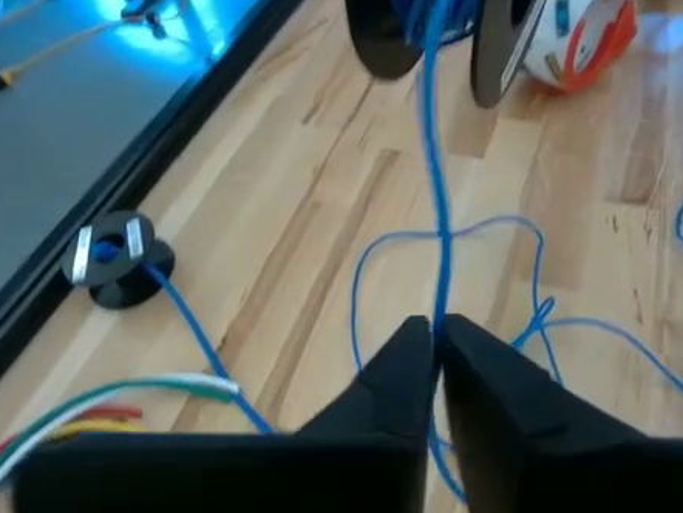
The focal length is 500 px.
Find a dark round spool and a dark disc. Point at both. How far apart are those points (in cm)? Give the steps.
Dark round spool: pixel (119, 283), depth ≈ 36.1 cm
Dark disc: pixel (387, 57), depth ≈ 13.1 cm
Difference in the image plane ≈ 20.4 cm
Depth difference = 36.1 − 13.1 = 23.0 cm
Straight-line distance = √(difference in the image plane² + depth difference²) = √(20.4² + 23.0²) = 30.7 cm
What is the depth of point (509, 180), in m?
0.388
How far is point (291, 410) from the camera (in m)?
0.302
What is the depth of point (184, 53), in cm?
224.0
